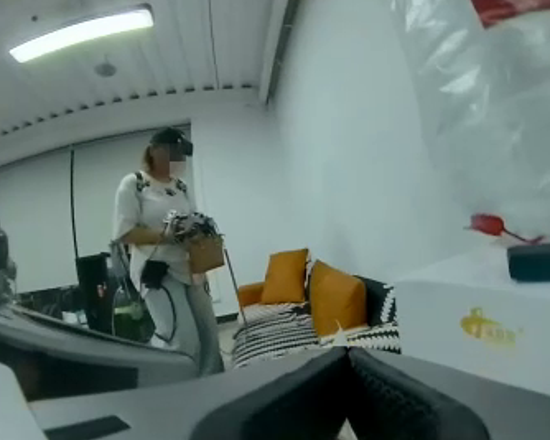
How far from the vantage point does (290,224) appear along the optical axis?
2900 millimetres

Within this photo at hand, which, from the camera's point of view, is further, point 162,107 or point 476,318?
point 162,107

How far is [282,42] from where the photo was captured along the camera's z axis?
7.303 feet

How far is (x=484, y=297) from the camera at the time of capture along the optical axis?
14.2 cm

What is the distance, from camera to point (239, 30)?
2.155 m

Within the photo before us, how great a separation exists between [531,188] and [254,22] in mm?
2680

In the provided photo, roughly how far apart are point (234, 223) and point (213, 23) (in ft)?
6.762

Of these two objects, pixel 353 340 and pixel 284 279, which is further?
pixel 284 279

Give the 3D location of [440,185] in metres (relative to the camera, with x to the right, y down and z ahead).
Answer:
(0.433, -0.098, 0.558)

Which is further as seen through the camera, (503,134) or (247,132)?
(247,132)

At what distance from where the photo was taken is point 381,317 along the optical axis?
79.5cm

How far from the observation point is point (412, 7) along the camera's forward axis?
0.679 ft

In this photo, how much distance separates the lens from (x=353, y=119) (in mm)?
1033

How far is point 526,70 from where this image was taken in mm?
109

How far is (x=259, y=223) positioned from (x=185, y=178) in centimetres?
108.9

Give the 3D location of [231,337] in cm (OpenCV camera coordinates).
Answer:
(-47.7, 115.3, 244.3)

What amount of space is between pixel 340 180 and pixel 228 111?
2.416m

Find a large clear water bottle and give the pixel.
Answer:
(521, 65)
